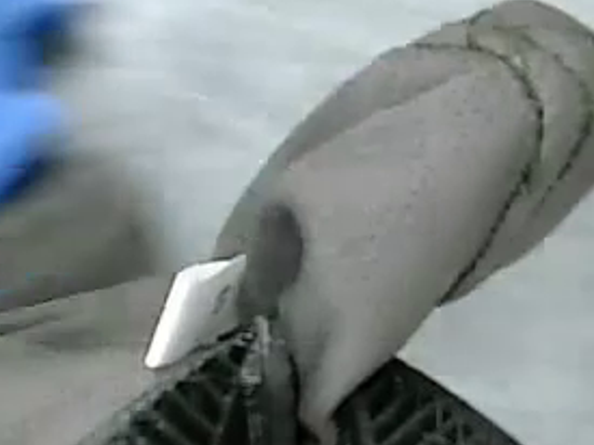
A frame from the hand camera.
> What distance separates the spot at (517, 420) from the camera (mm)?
Roughly 254 mm
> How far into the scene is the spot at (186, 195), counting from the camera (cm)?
Roughly 26 cm
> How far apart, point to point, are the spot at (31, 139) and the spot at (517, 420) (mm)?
Roughly 144 mm
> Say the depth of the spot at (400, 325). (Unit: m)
Roughly 0.12 m
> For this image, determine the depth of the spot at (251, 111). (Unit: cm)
Roughly 26 cm
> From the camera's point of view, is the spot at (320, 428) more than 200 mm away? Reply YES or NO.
NO
